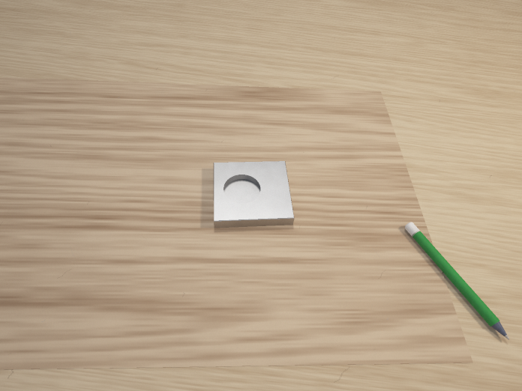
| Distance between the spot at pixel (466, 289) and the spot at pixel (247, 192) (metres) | 0.19 |
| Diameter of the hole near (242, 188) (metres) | 0.03 |
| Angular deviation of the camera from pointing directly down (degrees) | 38 |
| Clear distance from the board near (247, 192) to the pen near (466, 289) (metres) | 0.10 |
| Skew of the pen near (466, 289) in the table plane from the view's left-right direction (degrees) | 62 |
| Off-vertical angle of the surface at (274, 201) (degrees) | 90 |
